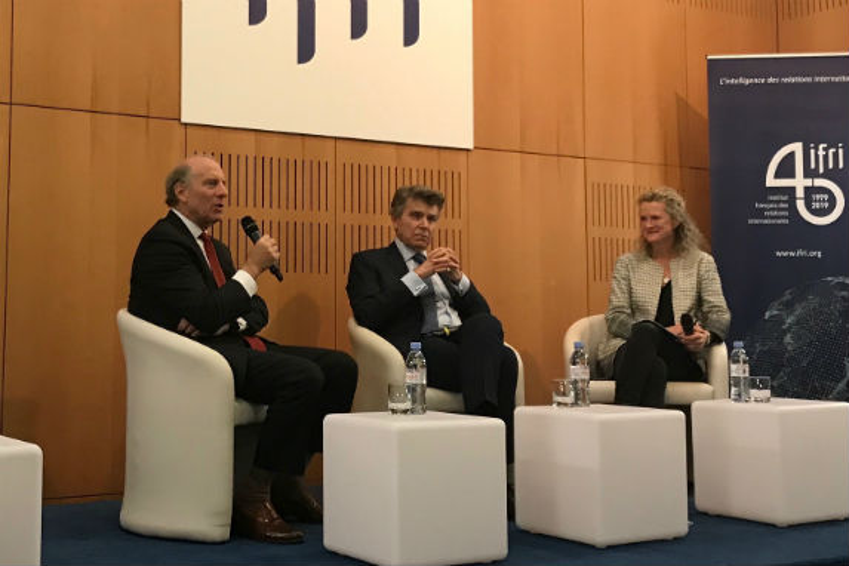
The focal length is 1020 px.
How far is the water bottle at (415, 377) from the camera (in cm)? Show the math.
Edge pixels: (415, 341), (415, 414)
Actual size ≈ 22.2 cm
Size in pixels = 414 - 341 = 73 px
Distance from the camera = focal length · actual size / size in pixels = 1020 · 22.2 / 73 = 310.2 cm
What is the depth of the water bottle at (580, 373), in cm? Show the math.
Edge pixels: (579, 341), (579, 406)
Actual size ≈ 21.8 cm
Size in pixels = 406 - 341 = 65 px
Distance from the camera = focal length · actual size / size in pixels = 1020 · 21.8 / 65 = 342.1 cm
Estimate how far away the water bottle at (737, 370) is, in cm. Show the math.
Edge pixels: (739, 340), (739, 401)
Actual size ≈ 22.9 cm
Size in pixels = 401 - 340 = 61 px
Distance from the camera = focal length · actual size / size in pixels = 1020 · 22.9 / 61 = 382.9 cm
